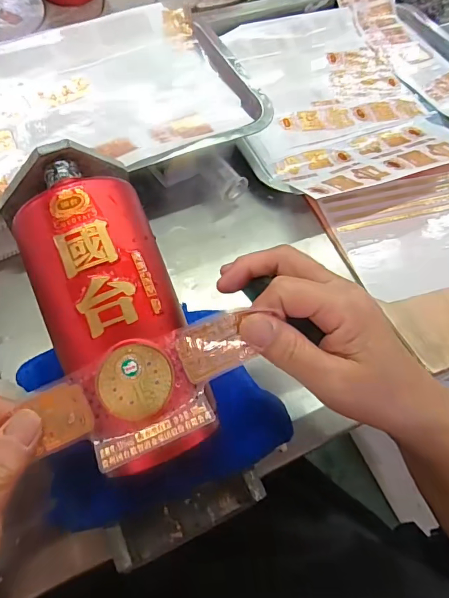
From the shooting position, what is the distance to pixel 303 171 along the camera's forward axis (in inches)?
17.41

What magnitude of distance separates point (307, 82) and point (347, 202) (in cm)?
18.4

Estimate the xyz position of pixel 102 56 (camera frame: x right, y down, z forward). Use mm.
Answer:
(-131, -261, 414)

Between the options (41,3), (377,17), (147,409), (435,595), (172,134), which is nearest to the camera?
(147,409)

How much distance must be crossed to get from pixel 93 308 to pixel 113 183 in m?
0.084

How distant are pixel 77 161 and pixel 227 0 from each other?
1.282 ft

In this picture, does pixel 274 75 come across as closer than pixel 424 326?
No

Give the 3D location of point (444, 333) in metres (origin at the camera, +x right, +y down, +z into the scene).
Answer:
(0.186, 0.026, 0.390)

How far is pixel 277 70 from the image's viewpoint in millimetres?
513

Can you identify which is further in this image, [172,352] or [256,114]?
[256,114]

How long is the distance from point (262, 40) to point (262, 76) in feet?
0.206

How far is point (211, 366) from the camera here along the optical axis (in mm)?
240

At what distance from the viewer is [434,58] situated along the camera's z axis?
56.0cm

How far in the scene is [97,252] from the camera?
232mm

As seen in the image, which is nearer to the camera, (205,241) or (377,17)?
(205,241)

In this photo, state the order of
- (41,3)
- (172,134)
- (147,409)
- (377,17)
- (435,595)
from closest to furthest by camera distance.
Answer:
(147,409) → (435,595) → (172,134) → (41,3) → (377,17)

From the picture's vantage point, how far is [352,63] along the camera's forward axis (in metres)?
0.532

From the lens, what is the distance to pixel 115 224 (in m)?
0.240

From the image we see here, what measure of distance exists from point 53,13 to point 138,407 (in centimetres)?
51.4

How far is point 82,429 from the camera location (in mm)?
223

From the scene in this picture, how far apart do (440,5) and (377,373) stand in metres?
0.593

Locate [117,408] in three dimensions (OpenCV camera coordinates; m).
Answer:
(-0.058, 0.057, 0.226)

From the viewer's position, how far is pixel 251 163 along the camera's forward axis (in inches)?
16.70
